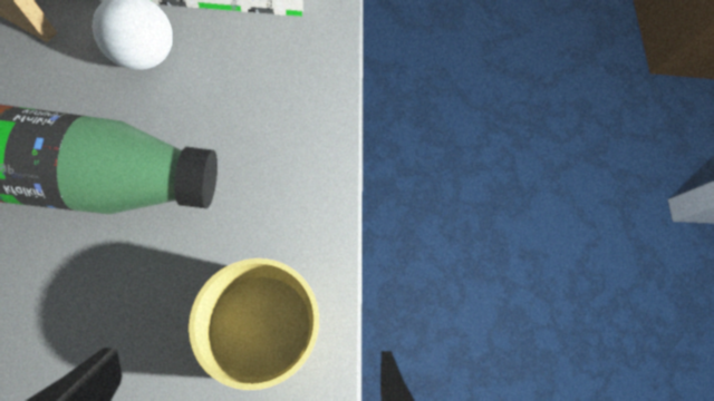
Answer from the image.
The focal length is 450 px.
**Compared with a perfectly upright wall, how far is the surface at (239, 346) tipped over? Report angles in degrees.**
90

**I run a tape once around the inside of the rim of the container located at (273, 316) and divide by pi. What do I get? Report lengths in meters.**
0.049

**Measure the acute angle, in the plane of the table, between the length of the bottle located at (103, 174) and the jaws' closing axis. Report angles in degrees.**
4

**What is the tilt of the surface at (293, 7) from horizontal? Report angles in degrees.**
90

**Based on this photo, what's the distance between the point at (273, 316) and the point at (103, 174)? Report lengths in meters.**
0.104

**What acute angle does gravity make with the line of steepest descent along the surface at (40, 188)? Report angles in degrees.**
35

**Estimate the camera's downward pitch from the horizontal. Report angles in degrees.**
70

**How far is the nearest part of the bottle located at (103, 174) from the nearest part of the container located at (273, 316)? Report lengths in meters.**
0.036

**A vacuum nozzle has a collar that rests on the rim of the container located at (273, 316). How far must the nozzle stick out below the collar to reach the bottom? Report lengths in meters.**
0.036

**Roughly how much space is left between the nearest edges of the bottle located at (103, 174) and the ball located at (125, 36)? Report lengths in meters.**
0.039

